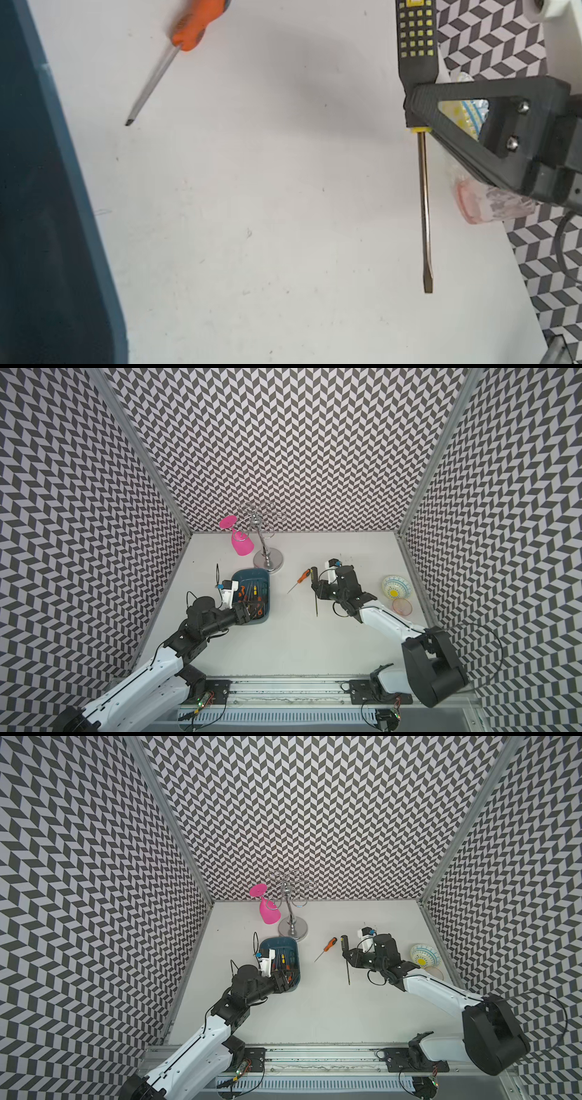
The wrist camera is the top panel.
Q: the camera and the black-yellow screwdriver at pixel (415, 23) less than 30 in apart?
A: Yes
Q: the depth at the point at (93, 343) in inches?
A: ~7.1 in
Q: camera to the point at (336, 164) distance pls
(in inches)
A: ~17.1 in
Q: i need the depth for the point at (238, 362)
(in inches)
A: ~11.7 in
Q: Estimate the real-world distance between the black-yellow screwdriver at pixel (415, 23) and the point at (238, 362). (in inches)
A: ~8.7 in
